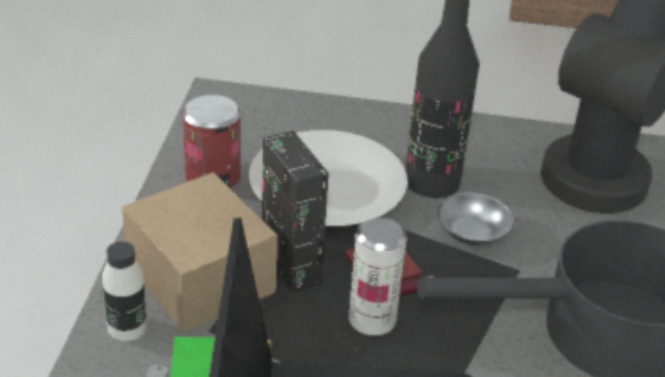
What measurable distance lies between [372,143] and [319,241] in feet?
0.916

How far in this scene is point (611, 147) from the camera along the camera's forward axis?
1353 mm

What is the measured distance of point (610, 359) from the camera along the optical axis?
44.57 inches

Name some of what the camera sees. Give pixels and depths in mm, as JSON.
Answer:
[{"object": "bowl", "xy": [475, 219], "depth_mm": 1353}, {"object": "can", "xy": [377, 275], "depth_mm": 1124}, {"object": "pot", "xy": [622, 285], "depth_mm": 1272}]

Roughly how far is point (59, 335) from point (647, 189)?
1.140 m

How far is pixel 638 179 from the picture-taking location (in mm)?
1391

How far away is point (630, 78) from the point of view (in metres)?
1.270

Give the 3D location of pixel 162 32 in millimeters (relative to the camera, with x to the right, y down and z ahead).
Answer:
(-475, -434, 2921)

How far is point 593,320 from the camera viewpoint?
1117mm

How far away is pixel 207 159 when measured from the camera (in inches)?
52.60

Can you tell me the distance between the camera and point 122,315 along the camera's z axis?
3.722ft

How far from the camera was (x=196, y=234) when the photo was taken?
3.837 ft

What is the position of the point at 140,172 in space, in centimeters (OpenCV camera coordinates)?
(-44.2, -3.7, 240.9)

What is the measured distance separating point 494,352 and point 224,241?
0.322 meters
